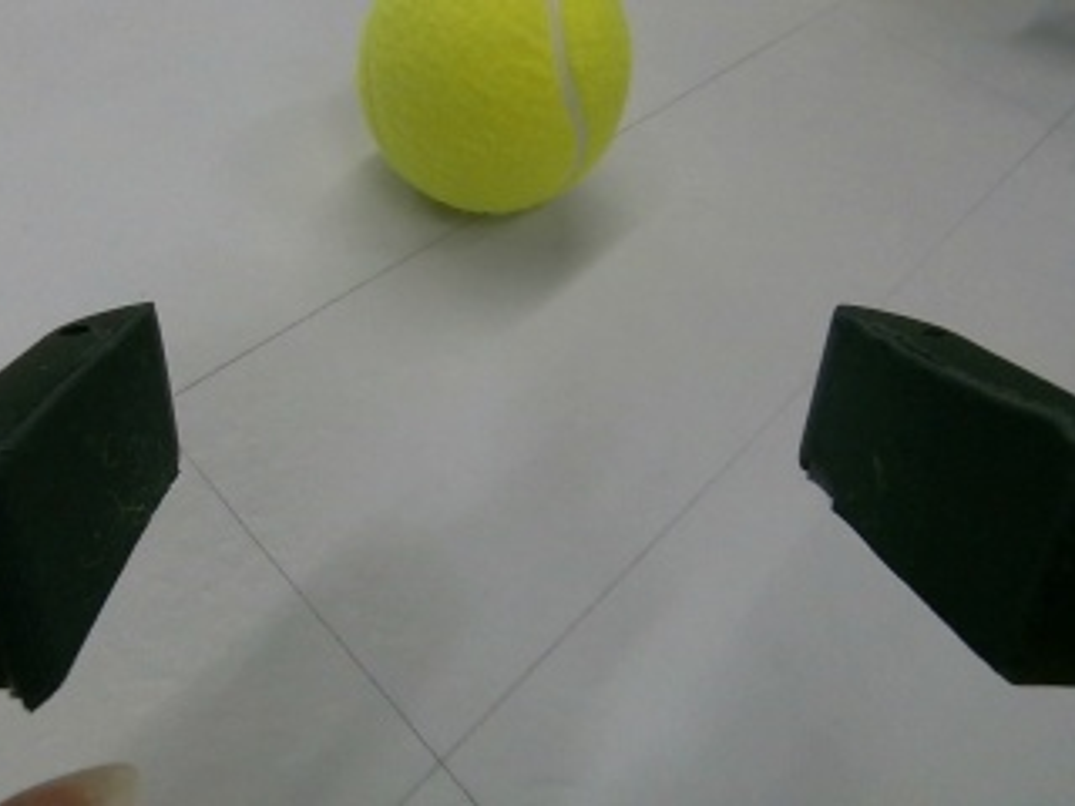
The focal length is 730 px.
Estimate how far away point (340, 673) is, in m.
0.130
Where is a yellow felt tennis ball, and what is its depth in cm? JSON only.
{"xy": [495, 75], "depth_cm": 15.2}
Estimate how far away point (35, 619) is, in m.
0.069
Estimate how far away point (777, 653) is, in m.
0.142
